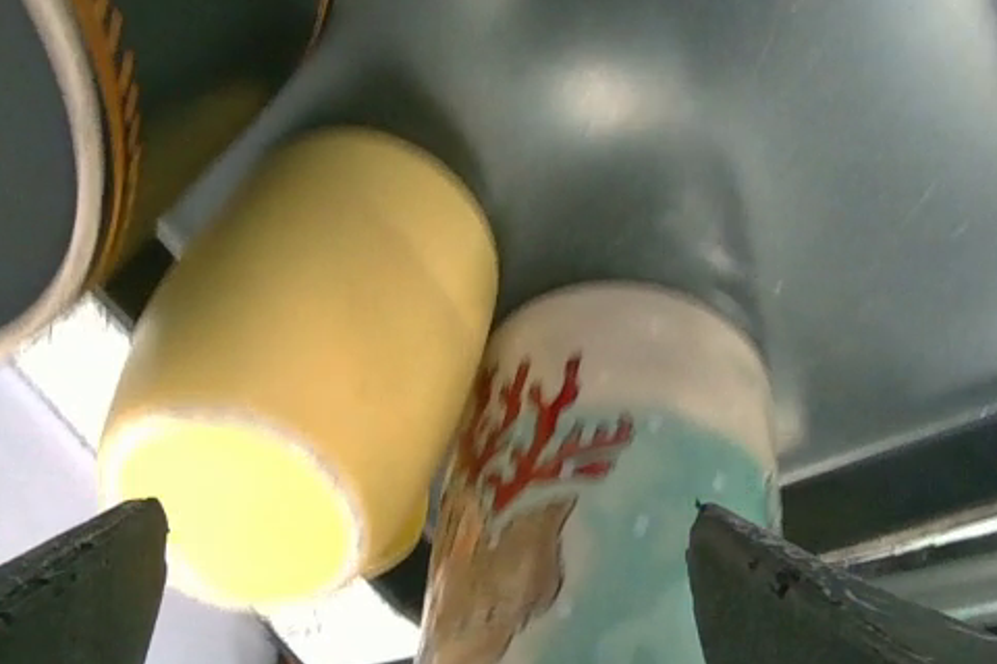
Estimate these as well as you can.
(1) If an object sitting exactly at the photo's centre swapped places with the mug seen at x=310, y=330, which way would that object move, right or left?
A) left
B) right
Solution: A
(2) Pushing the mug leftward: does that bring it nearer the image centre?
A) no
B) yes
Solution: A
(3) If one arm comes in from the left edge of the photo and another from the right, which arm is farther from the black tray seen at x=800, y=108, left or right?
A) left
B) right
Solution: A
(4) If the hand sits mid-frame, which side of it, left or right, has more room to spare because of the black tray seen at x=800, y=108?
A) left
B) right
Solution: A
